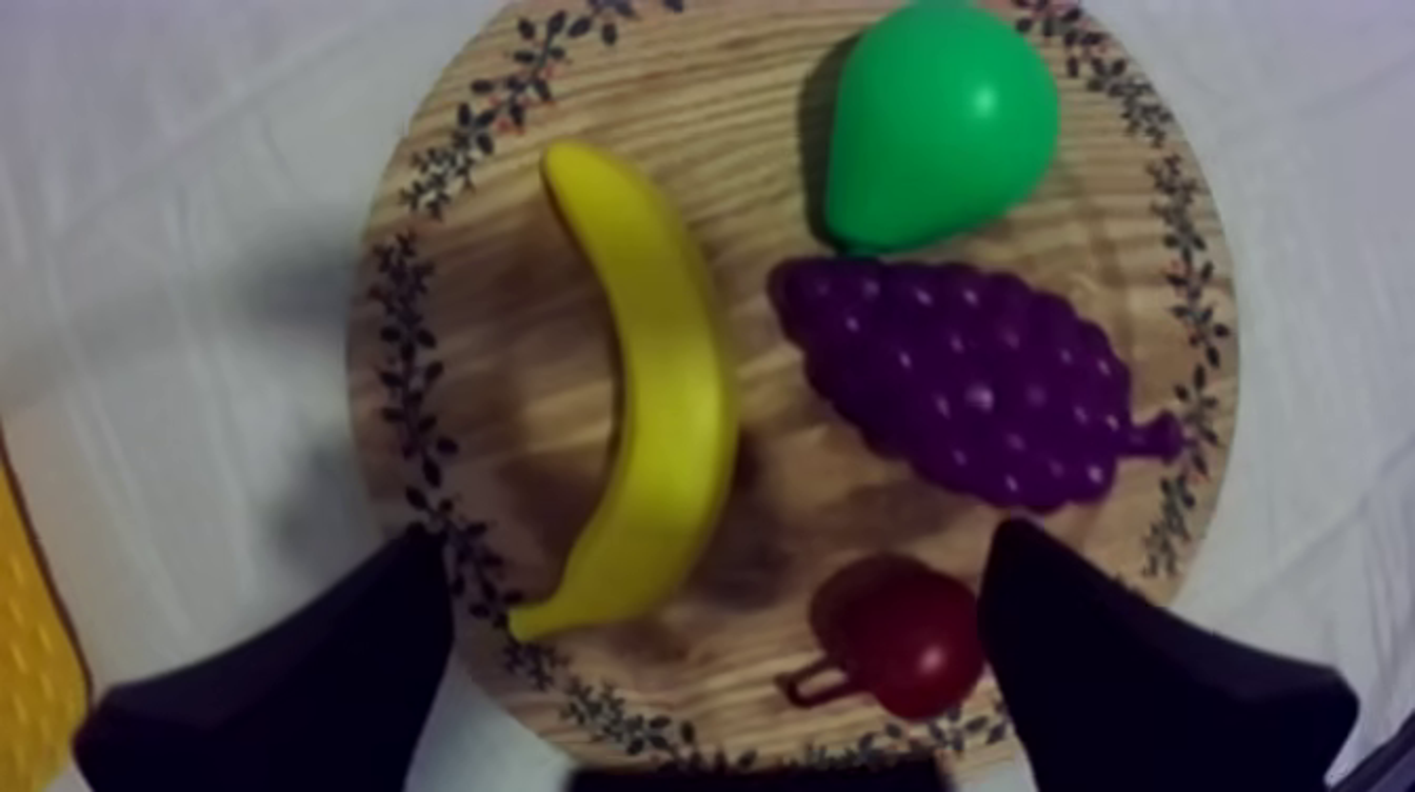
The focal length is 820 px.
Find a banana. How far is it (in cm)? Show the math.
Pixel: (651, 527)
Edges: (616, 620), (649, 181)
Size in the image = √((649 - 616)² + (620 - 181)²) = 440 px
Actual size ≈ 13.6 cm
Distance from the camera = focal length × actual size / size in the image = 820 × 13.6 / 440 = 25.3 cm
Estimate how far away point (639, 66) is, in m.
0.254
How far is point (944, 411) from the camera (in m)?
0.236
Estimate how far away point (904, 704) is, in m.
0.242
